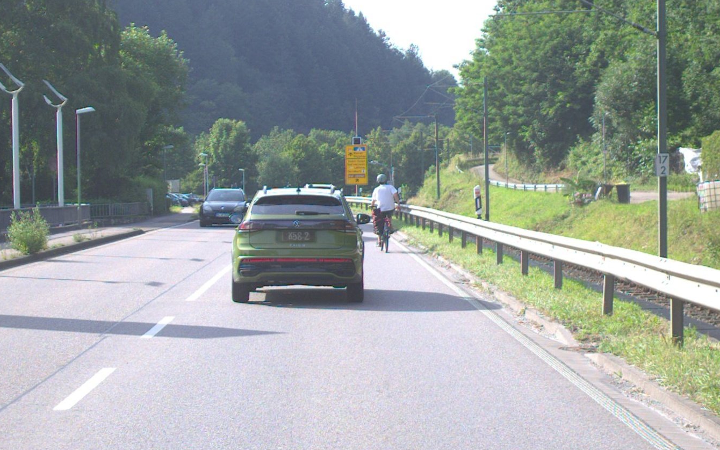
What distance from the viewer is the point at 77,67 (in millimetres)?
75116

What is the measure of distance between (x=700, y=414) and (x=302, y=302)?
40.1 ft

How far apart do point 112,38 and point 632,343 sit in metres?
62.9

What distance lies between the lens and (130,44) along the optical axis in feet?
260

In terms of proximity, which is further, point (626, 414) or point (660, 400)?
point (660, 400)

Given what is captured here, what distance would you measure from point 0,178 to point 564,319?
5791 cm

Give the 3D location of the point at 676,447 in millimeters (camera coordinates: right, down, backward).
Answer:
(1838, 1286, -10710)

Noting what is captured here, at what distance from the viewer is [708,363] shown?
13960mm

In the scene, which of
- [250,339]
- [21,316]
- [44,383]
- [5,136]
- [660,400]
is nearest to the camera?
[660,400]

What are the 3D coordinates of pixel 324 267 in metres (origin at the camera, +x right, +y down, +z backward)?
(-0.44, 0.52, -22.73)

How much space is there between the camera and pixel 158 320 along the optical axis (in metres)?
20.5

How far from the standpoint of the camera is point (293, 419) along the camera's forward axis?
12.0 meters

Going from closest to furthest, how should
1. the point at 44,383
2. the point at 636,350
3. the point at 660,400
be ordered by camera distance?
the point at 660,400 < the point at 44,383 < the point at 636,350

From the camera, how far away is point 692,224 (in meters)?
59.5

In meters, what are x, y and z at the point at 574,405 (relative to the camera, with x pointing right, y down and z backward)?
(1.48, 1.24, -12.73)

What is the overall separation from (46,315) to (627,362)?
330 inches

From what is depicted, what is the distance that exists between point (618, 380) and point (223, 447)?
4.53m

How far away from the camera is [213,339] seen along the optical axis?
1813 cm

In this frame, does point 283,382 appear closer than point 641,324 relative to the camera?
Yes

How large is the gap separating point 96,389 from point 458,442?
3.83 metres

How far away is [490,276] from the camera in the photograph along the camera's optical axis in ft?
95.9

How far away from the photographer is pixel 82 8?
76.5m
